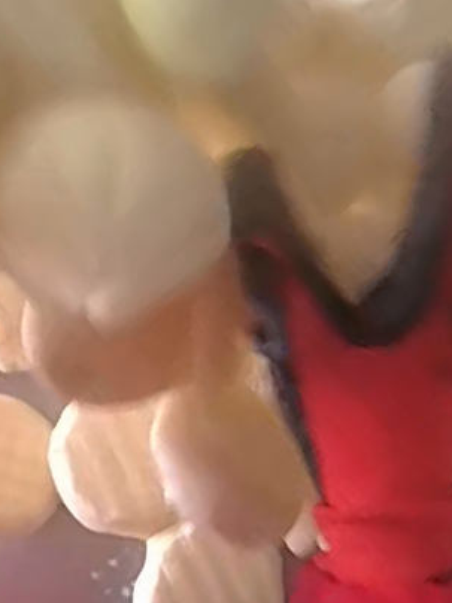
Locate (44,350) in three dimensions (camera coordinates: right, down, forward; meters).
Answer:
(-0.069, 0.018, 0.340)

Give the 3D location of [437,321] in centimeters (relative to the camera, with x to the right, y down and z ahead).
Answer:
(6.8, 0.6, 28.6)

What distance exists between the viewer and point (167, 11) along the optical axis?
26.7cm

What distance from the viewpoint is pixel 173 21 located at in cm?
27.0

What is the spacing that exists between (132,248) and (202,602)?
25.2 centimetres

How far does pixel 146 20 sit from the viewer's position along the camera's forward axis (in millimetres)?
268

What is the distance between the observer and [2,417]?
476 millimetres

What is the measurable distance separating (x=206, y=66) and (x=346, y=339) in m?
0.099

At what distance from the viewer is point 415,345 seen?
285mm

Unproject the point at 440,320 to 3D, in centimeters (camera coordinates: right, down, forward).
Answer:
(6.9, 0.6, 28.6)

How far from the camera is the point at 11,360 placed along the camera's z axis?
1.616 feet

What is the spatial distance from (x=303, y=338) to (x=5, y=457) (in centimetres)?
24.2

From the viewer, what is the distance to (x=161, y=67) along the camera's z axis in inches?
10.99

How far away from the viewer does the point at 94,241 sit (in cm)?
25.7

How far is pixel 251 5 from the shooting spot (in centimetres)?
27.7
